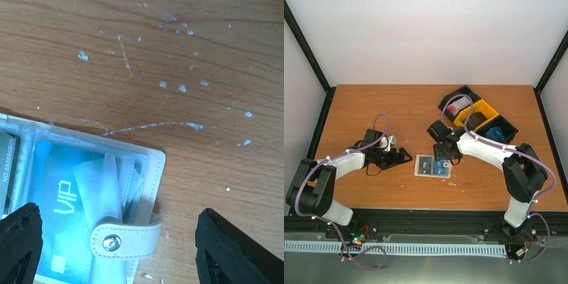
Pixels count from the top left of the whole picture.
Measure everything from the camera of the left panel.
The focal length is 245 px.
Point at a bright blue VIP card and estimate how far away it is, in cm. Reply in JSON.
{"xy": [65, 215], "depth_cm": 14.8}
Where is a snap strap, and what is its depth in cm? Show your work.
Position in the image: (127, 239)
Opposite edges: (89, 244), (159, 234)
Apparent size = √((159 - 89)² + (244 - 234)²) = 71 px
True size ≈ 4.2 cm
Depth = focal length × true size / apparent size = 245 × 4.2 / 71 = 14.5 cm
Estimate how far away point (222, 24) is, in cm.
14.7
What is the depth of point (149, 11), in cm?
14.6
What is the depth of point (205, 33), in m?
0.148
